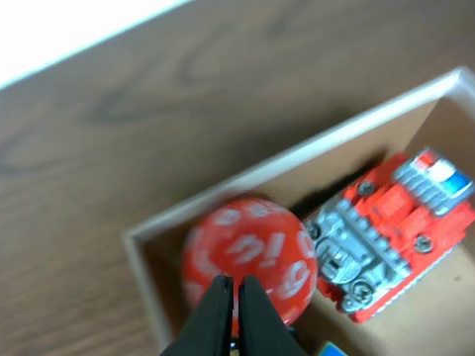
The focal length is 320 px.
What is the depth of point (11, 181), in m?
0.295
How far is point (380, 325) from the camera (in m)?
0.205
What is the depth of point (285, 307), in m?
0.128
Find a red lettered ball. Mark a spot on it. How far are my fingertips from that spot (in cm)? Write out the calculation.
Where the fingertips would meet: at (226, 292), depth: about 9.5 cm
Red lettered ball: at (250, 240), depth: about 13.3 cm
Ahead = object depth - fingertip depth = 13.3 - 9.5 = 3.8 cm
Right of the fingertips: about 1.0 cm
Down from the fingertips: about -0.8 cm
Total distance = sqrt(ahead^2 + right^2 + down^2) = sqrt(3.8^2 + 1.0^2 + (-0.8)^2) = 4.0 cm
